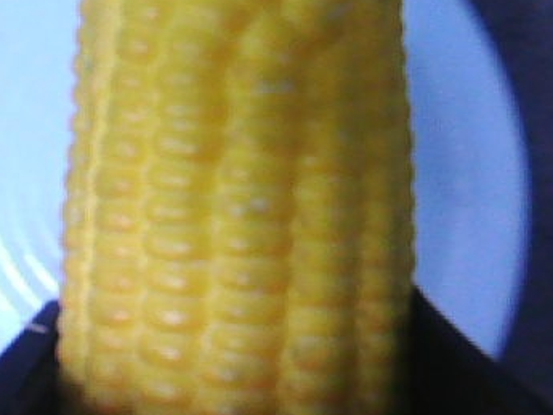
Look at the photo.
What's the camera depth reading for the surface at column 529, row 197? 21.0 cm
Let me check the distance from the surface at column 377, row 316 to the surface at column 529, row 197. 13.3 cm
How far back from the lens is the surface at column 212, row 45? 8.3 cm
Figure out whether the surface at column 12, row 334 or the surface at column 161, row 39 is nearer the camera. the surface at column 161, row 39
